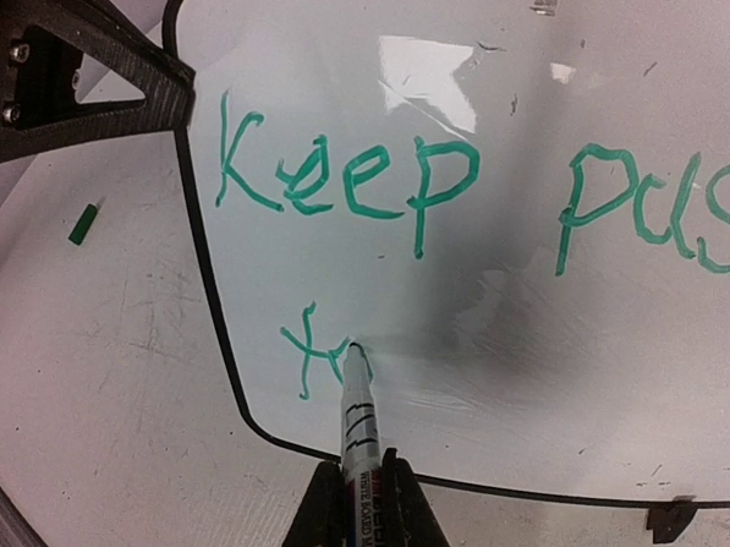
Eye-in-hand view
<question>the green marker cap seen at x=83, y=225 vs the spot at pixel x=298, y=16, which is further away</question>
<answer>green marker cap seen at x=83, y=225</answer>
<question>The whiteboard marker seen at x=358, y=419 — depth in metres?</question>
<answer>0.108</answer>
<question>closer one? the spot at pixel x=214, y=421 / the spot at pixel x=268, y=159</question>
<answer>spot at pixel x=268, y=159</answer>
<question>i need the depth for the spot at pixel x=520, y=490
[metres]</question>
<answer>0.167</answer>
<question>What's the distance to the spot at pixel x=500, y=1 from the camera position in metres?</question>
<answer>0.085</answer>
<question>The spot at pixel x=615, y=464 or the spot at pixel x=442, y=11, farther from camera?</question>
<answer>spot at pixel x=615, y=464</answer>
